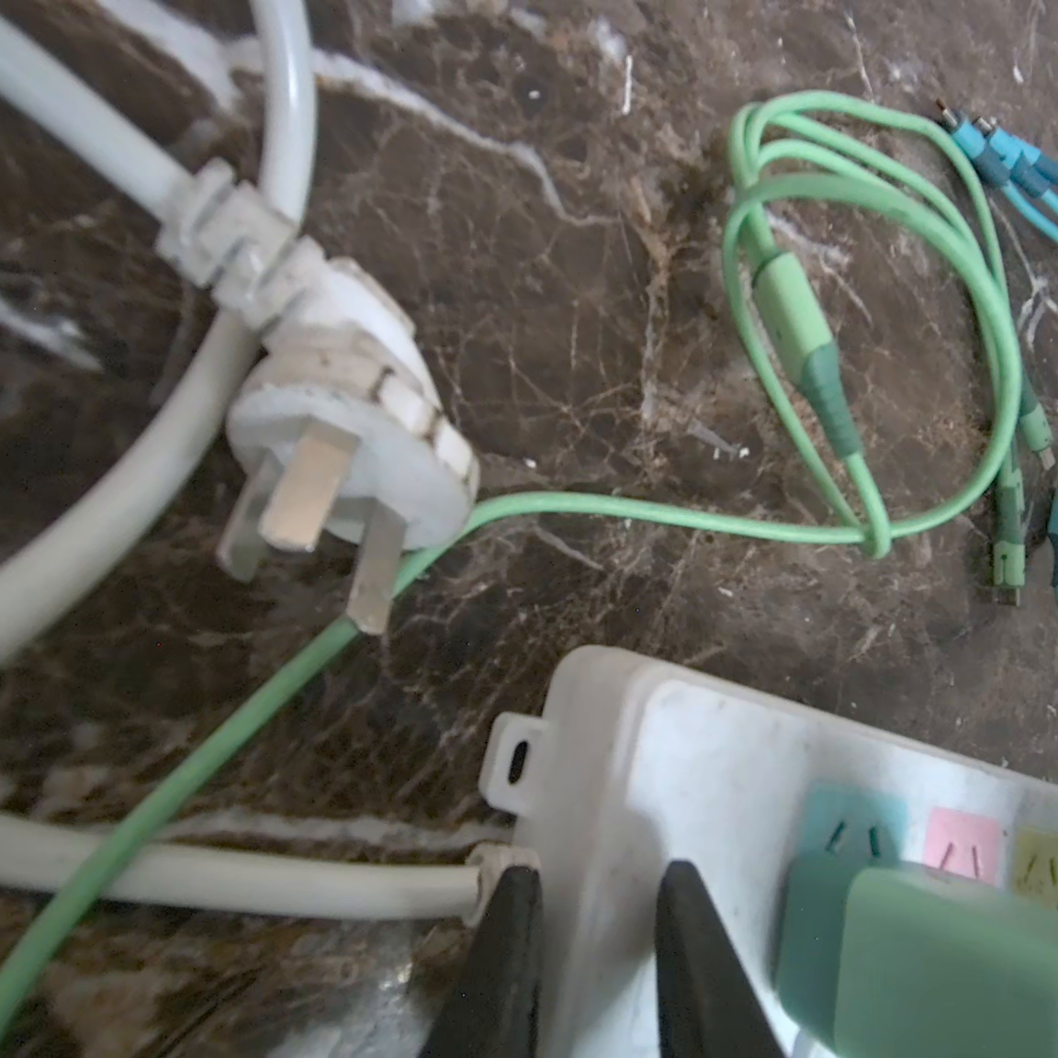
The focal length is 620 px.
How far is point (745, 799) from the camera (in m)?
0.106
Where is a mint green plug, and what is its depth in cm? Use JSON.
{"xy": [794, 319], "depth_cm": 12.1}
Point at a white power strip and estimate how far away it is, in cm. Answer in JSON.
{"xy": [666, 763], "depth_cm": 9.7}
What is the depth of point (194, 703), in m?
0.090
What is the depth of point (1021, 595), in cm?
22.5
